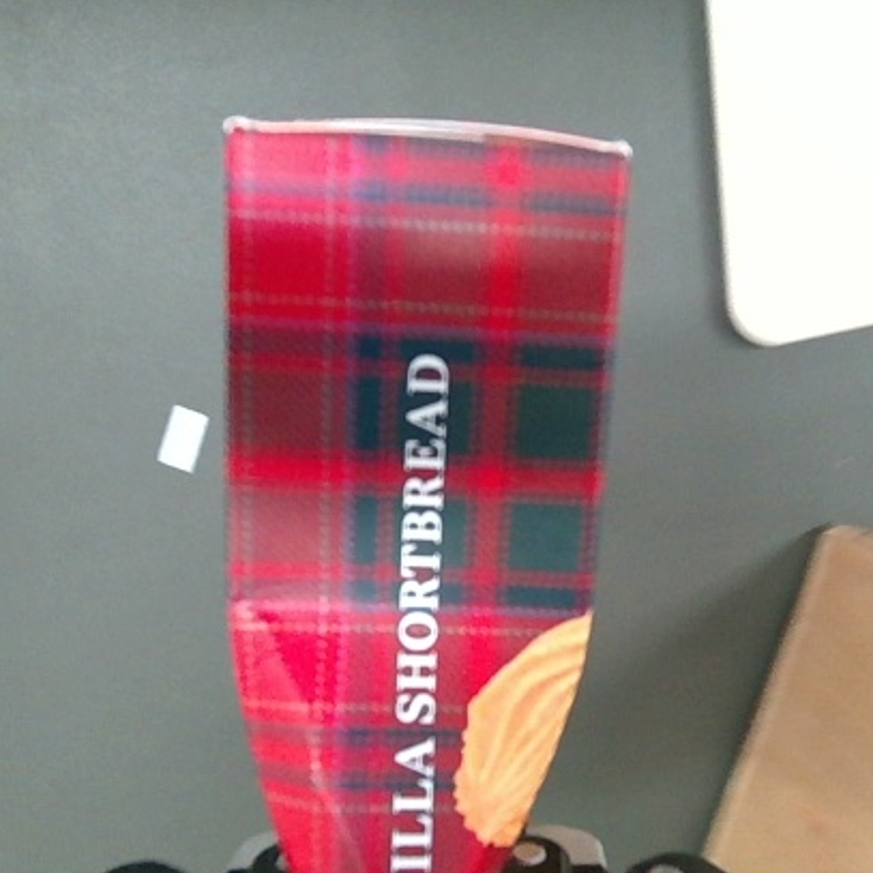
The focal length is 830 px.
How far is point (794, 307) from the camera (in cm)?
54.4
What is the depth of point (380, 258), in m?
0.082
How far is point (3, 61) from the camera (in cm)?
42.6
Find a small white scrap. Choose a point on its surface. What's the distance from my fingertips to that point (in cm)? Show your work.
Where the fingertips would meet: pixel (422, 781), depth ≈ 16.3 cm
Small white scrap: pixel (185, 430), depth ≈ 50.5 cm
Forward = object depth - fingertip depth = 50.5 - 16.3 = 34.2 cm
Right of the fingertips ≈ -17.0 cm
Down from the fingertips ≈ -10.4 cm
Straight-line distance = √(forward² + right² + down²) = √(34.2² + (-17.0)² + (-10.4)²) = 39.6 cm
